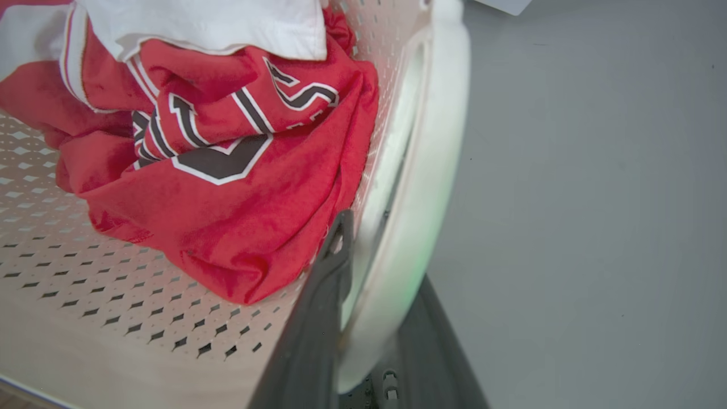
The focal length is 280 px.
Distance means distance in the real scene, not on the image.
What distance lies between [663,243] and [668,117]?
0.19 meters

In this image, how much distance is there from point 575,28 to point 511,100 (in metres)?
0.15

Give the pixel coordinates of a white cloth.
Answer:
[216,23]

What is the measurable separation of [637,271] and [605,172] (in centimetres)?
15.4

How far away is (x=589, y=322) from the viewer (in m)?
0.37

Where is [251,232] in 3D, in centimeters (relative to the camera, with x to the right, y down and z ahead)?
(-8.1, 2.3, 20.6)

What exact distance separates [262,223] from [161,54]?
0.429 feet

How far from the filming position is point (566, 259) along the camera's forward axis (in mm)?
393

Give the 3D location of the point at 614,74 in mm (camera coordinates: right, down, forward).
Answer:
(383, -192, 404)

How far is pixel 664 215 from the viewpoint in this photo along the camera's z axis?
400 millimetres

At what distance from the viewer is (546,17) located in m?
0.40

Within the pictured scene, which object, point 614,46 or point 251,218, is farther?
point 614,46

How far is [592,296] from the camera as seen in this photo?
0.39m

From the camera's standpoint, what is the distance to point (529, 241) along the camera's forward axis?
1.285 ft

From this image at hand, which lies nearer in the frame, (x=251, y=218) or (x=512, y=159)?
(x=251, y=218)

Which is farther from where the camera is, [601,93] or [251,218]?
[601,93]

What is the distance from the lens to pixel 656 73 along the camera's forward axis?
40.3cm

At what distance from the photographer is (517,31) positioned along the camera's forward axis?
1.325 feet
